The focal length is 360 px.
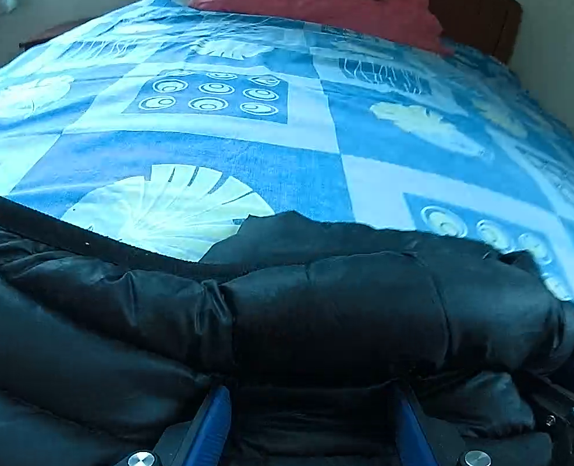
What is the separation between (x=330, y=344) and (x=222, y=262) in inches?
2.65

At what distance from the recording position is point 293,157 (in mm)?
261

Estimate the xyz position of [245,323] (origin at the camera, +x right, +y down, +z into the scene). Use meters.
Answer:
(-0.012, 0.026, 0.100)

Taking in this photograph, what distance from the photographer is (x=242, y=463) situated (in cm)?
8.6

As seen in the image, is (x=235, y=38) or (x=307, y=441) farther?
(x=235, y=38)

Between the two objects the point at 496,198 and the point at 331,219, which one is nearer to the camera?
the point at 331,219

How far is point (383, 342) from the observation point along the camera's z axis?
9.7cm

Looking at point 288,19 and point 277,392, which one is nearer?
point 277,392

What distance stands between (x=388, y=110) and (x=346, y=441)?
370mm

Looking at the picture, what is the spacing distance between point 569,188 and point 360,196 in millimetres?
370

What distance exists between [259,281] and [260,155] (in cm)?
16.6

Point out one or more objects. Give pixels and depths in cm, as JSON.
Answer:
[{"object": "black puffer jacket", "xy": [335, 309], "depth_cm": 10.0}, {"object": "bed", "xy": [248, 157], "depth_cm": 25.1}]

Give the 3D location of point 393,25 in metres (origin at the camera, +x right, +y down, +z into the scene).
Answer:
(0.299, -0.639, 0.911)

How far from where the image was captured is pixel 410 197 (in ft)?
0.825

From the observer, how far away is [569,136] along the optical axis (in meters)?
0.702

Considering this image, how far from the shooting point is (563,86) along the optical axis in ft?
2.876

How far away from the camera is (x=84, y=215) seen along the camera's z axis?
7.26 inches

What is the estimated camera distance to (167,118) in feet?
0.937
